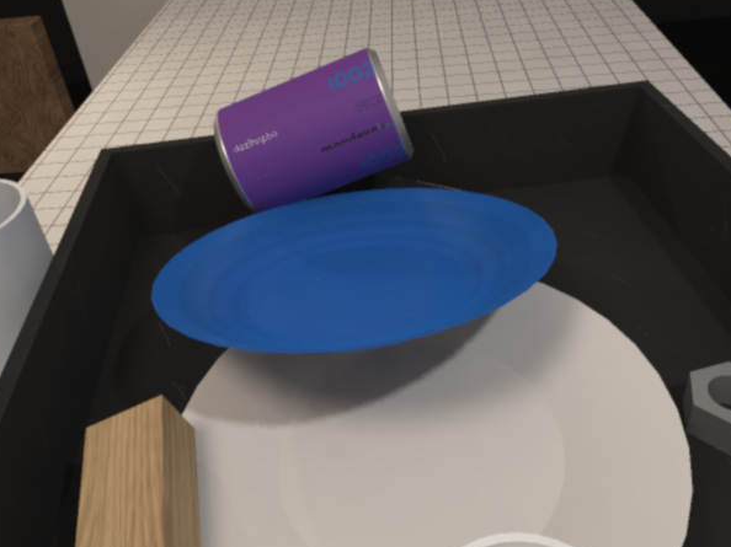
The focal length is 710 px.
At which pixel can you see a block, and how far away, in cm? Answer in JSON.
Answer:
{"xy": [138, 520], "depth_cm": 27.3}

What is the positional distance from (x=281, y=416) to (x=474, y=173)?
0.270 metres

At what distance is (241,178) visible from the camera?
43.1 centimetres

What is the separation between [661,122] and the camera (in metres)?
0.488

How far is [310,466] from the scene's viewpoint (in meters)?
0.333

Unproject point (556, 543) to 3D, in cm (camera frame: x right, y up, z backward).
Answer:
(6.6, -9.4, -24.6)

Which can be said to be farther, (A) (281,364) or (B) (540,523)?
(A) (281,364)

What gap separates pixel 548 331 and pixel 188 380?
20.7cm

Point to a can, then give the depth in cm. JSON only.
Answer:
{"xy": [311, 133], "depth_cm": 42.2}

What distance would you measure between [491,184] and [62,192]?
37.1 centimetres

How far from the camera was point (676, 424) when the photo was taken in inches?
12.11

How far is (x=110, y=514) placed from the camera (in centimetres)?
28.1

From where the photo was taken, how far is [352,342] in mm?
321

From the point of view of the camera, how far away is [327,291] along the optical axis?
14.84 inches

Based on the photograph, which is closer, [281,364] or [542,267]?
[542,267]

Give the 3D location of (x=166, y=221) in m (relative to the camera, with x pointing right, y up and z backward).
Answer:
(-0.151, 0.039, -0.543)

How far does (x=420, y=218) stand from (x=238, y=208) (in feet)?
0.553

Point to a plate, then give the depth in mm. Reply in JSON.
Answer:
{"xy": [353, 271], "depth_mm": 398}

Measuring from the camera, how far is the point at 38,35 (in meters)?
2.131
